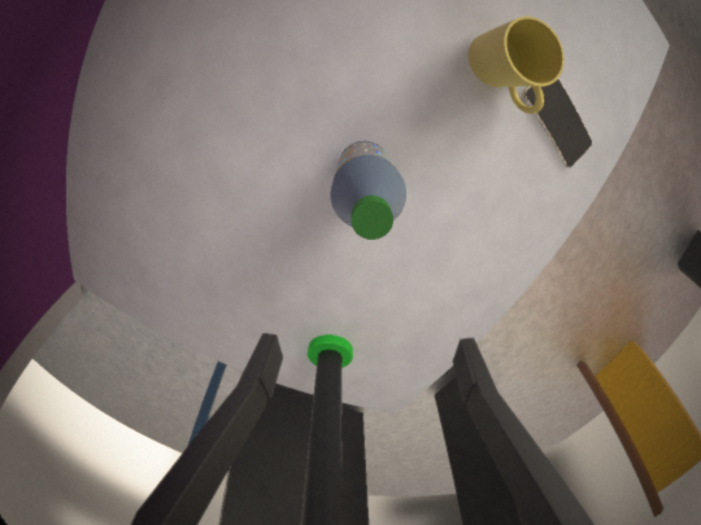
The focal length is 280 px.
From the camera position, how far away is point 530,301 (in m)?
1.281

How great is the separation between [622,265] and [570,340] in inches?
25.21

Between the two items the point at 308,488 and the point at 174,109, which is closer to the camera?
the point at 308,488

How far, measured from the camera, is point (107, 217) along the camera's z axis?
39.3 cm

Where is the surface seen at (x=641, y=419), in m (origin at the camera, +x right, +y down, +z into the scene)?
(2.386, 1.362, 1.152)

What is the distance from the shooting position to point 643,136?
0.756m

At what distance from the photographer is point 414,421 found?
191.4 centimetres

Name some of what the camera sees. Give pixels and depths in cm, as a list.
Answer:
- mug (525, 52): 24.1 cm
- phone (561, 122): 29.8 cm
- bottle (366, 183): 21.3 cm

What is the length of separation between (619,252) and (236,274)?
1.890 metres

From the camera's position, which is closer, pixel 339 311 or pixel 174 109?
pixel 174 109

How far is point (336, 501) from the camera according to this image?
245 millimetres

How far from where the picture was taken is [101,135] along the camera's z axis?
0.315 m

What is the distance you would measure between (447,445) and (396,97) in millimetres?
1743

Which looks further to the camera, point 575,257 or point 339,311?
point 575,257

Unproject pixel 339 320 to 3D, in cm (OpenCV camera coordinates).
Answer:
(-2.0, 10.6, 50.3)

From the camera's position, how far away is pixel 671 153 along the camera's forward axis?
756 millimetres

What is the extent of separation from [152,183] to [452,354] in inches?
25.90

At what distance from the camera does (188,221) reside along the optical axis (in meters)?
0.401
